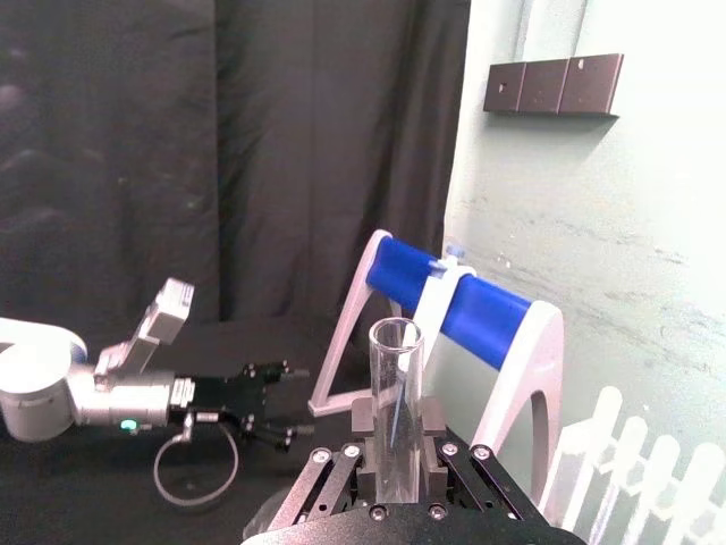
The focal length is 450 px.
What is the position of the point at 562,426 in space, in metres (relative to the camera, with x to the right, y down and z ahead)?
(0.371, 0.284, 0.824)

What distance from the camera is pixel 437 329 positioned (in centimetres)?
47.1

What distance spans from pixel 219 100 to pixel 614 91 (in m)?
0.646

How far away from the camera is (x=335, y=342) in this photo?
2.106ft

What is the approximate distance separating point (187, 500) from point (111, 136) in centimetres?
55.8

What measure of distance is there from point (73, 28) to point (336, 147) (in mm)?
454

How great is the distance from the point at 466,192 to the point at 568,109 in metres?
0.287

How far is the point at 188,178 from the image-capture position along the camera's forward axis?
30.66 inches

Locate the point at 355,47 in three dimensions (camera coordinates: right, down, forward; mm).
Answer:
(-12, -427, 838)

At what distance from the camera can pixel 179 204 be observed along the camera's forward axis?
2.580ft

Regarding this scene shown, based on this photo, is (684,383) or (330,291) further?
(330,291)

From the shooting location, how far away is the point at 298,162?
2.845 ft

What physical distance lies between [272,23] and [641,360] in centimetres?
82.3

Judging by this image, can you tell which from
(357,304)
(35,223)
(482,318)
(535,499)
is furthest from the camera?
(35,223)

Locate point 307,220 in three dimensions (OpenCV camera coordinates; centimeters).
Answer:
(-11.1, -10.8, 91.8)

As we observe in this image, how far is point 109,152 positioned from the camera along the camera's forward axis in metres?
0.713

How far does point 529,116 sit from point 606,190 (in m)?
0.213

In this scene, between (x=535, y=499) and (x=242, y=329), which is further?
(x=242, y=329)

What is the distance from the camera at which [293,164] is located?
864 mm

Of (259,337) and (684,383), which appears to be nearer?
(684,383)

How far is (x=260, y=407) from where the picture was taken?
0.482m

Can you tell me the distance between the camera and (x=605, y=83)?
68.8cm

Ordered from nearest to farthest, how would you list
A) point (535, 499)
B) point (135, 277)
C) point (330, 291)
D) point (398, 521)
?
point (398, 521)
point (535, 499)
point (135, 277)
point (330, 291)
